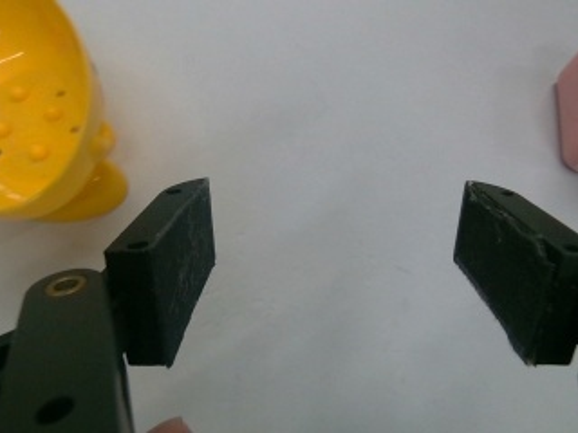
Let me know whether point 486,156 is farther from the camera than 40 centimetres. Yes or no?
no
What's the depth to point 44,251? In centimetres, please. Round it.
About 18 centimetres from the camera.
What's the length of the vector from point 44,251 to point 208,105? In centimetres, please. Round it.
My estimate is 11 centimetres.
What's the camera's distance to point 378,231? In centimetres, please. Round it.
Its depth is about 19 centimetres.
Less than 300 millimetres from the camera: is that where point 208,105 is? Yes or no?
yes
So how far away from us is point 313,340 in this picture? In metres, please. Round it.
0.16 metres.
